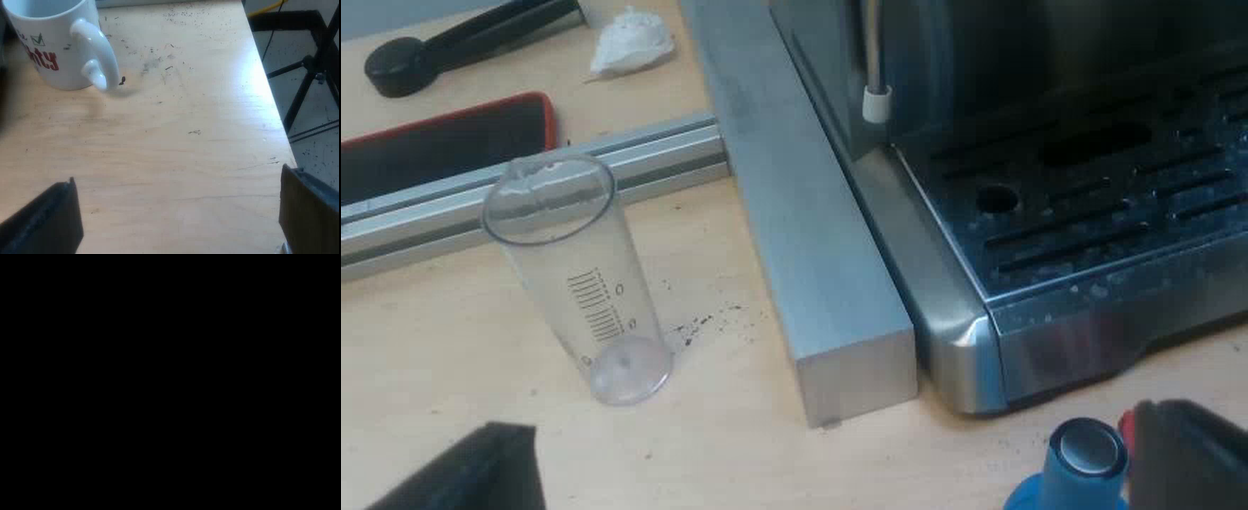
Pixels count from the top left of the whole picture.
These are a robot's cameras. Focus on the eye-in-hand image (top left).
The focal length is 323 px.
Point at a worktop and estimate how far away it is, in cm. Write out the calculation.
Pixel: (185, 158)
Endpoints: (3, 127), (282, 127)
Span in pixels = 282 - 3 = 279 px
Physical span ≈ 28.0 cm
Distance = focal length * physical span / span in pixels = 323 * 28.0 / 279 = 32.4 cm
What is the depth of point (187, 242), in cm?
26.5
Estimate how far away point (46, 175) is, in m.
0.30
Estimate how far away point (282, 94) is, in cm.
131.0
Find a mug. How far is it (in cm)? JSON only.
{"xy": [53, 42], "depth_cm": 29.6}
